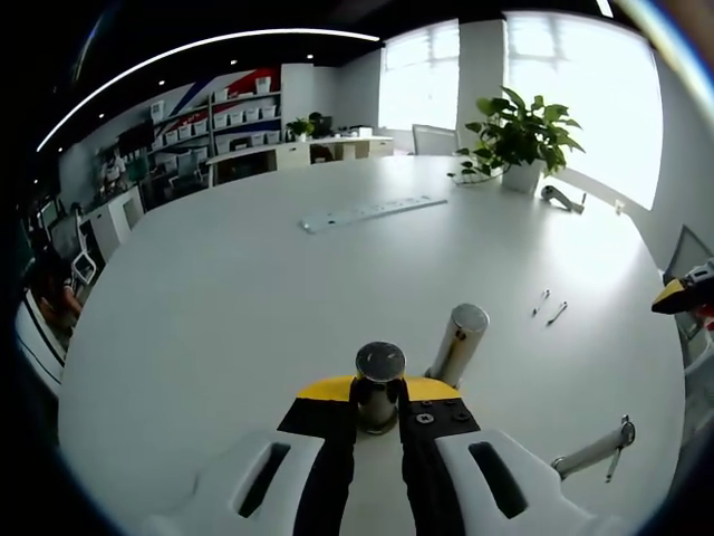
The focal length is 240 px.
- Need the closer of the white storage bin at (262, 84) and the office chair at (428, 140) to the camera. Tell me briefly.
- Should be the office chair.
